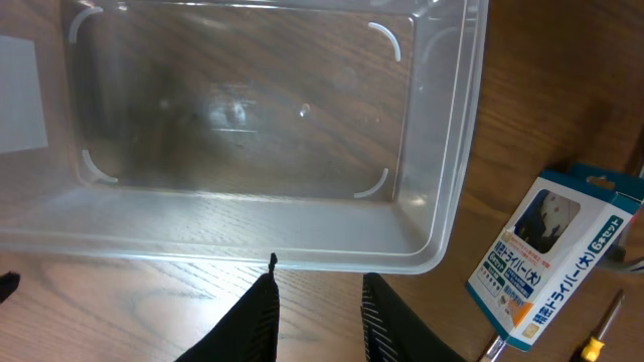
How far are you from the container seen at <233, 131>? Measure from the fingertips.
Looks like 8.6 inches.
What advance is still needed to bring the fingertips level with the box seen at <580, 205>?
Estimated 5.3 inches.
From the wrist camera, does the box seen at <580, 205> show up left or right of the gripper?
Should be right.
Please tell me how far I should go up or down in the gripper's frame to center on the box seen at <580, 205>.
Move 1.7 inches down.
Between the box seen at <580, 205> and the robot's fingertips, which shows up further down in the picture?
The robot's fingertips are further down in the picture.
